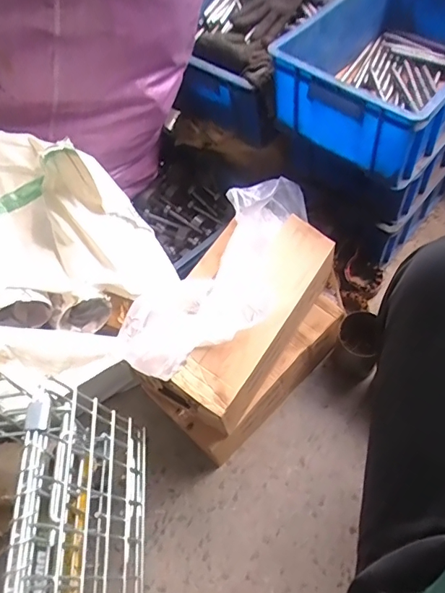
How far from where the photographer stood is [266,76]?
0.836 metres

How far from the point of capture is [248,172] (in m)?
1.065

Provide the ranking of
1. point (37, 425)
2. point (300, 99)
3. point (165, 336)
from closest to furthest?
point (37, 425) < point (165, 336) < point (300, 99)

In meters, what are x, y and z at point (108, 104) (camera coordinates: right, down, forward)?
(-0.178, -0.302, 0.789)

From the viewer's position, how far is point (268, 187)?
32.44 inches

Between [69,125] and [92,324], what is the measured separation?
0.323m

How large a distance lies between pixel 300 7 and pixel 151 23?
450mm

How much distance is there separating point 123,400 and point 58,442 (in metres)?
0.355

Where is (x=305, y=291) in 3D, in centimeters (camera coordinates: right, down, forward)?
(14.2, -0.8, 79.1)

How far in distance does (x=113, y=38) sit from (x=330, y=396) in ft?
2.295

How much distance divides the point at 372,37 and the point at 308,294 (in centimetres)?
59.4

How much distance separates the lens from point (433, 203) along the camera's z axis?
1.096 m

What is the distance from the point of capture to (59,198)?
654mm

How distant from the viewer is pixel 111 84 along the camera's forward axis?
75.3 cm

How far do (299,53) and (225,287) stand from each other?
0.449m

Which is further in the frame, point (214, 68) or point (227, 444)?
point (214, 68)

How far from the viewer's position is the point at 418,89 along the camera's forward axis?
91.1cm

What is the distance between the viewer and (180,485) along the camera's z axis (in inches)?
33.41

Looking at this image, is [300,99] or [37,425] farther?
[300,99]

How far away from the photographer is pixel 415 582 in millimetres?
381

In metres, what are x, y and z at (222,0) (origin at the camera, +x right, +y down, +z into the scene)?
(0.005, -0.635, 1.077)

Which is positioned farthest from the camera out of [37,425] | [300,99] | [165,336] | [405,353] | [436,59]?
[436,59]

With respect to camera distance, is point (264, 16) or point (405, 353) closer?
point (405, 353)
